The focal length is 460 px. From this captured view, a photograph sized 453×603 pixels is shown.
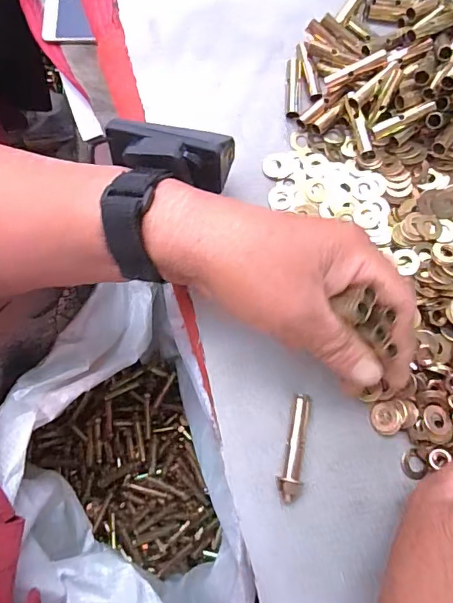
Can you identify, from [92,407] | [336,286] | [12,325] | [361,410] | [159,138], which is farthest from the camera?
[92,407]

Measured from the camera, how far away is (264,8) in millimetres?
324

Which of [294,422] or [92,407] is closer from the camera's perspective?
[294,422]

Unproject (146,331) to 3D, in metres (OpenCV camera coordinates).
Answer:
(-0.079, 0.028, 0.472)

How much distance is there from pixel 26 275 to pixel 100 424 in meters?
0.392

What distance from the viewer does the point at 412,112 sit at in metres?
0.286

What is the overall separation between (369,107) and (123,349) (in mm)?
307

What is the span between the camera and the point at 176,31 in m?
0.320

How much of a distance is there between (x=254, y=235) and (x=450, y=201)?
0.477 ft

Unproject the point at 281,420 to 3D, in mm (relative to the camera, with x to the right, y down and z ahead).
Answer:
(32, 67, 275)

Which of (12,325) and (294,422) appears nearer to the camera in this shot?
(294,422)

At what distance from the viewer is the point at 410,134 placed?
0.293 meters

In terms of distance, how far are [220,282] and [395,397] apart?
135mm

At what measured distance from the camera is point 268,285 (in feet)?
0.678

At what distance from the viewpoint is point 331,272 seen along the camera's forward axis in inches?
8.39

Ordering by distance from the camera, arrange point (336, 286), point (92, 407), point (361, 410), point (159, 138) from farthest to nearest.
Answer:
point (92, 407) > point (361, 410) > point (159, 138) > point (336, 286)

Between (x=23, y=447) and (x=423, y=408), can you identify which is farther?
(x=23, y=447)

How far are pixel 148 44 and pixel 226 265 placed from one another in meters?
0.209

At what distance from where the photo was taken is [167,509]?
0.570 meters

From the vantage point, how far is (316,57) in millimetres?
308

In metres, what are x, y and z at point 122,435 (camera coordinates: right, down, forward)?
(-0.126, 0.162, 0.601)

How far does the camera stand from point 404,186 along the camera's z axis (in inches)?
11.37

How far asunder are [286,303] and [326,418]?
0.104 m
